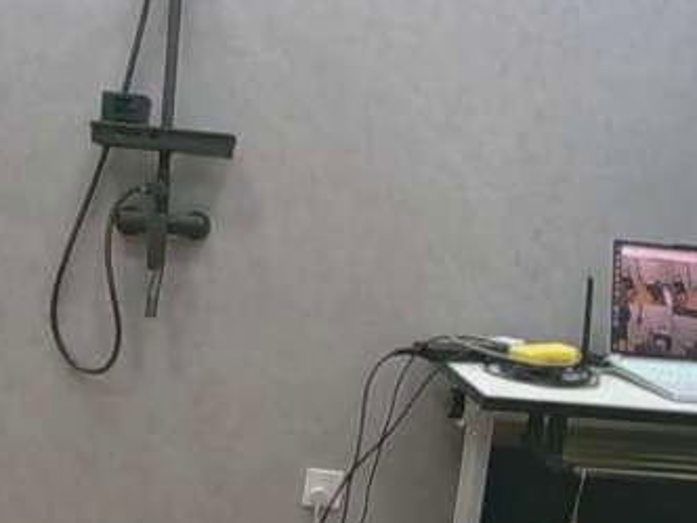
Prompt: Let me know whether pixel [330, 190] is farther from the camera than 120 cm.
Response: Yes

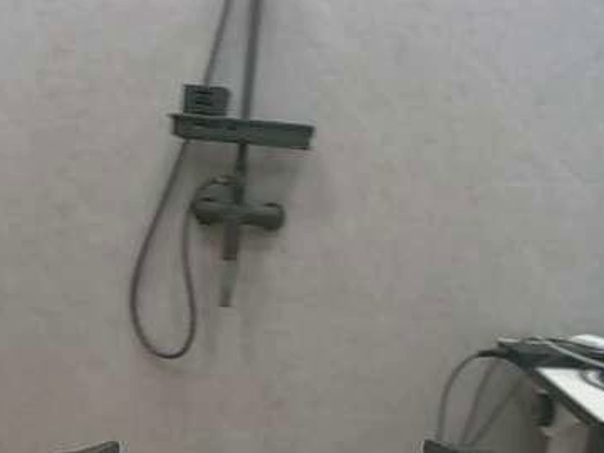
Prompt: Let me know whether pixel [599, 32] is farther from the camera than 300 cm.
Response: No

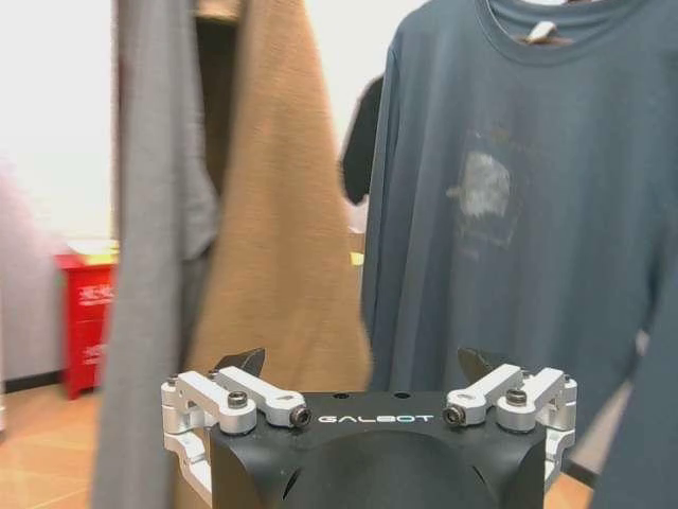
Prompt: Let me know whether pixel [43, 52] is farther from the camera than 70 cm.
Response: Yes

